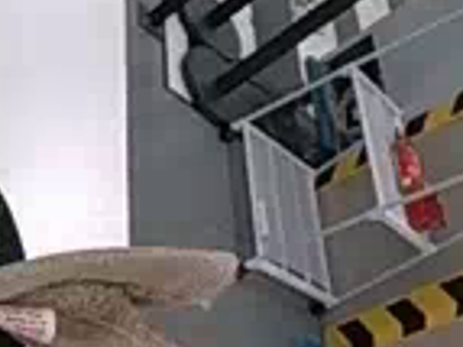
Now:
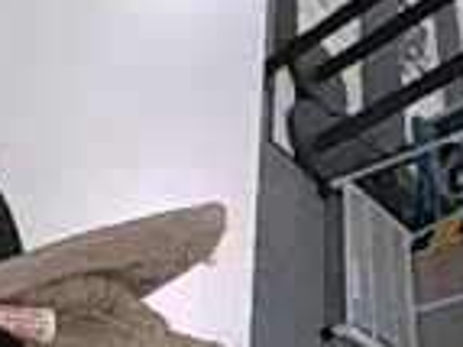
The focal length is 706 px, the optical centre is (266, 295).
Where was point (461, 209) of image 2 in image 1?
[357, 141]
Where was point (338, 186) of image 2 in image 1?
[238, 128]
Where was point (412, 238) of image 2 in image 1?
[315, 174]
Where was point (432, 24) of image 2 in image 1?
out of view
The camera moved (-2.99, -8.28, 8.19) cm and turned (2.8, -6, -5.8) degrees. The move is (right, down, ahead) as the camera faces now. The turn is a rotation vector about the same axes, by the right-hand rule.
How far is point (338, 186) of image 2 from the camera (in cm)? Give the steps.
In image 1: (238, 128)
Lens distortion: small
Corrected for the turn = (238, 128) rotated by (-2.8, 6, 5.8) degrees = (327, 165)
Parallax in y = 165 − 186 = -21 px
Pixels from centre = 165 − 295 = -130 px
Depth = (focal length × move down − pixels from centre × move ahead) / parallax = (706 × (-8.28) − (-130) × 8.19) / (-21) = (-5845.68 − (-1064.7)) / (-21) = -4780.98 / (-21) = 227.7 cm
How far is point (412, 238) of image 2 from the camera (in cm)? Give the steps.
In image 1: (315, 174)
Lens distortion: small
Corrected for the turn = (315, 174) rotated by (-2.8, 6, 5.8) degrees = (400, 217)
Parallax in y = 217 − 238 = -21 px
Pixels from centre = 217 − 295 = -78 px
Depth = (focal length × move down − pixels from centre × move ahead) / parallax = (706 × (-8.28) − (-78) × 8.19) / (-21) = (-5845.68 − (-638.82)) / (-21) = -5206.86 / (-21) = 247.9 cm
